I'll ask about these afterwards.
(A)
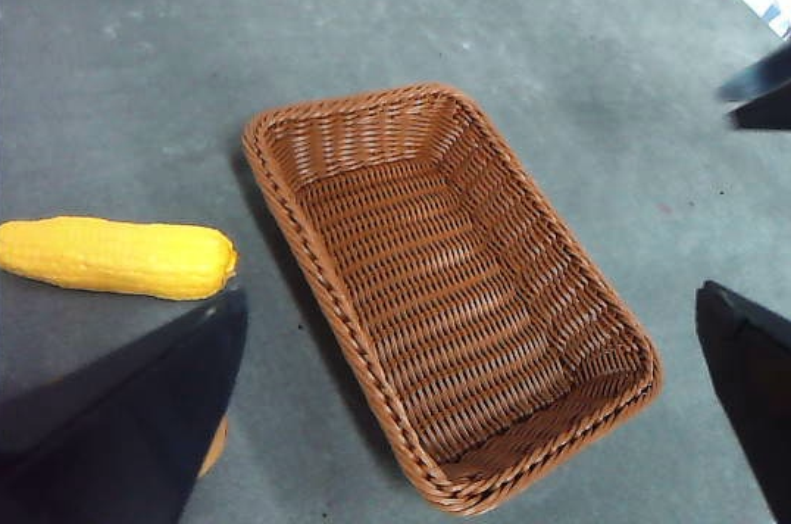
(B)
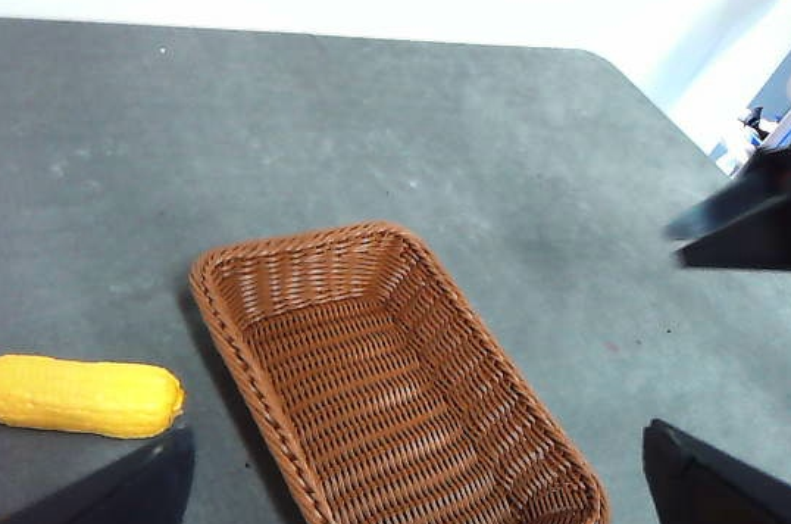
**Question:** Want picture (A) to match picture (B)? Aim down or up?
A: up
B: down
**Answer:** A

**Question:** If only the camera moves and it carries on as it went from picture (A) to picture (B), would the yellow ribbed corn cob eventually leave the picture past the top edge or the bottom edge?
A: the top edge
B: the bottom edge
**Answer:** B

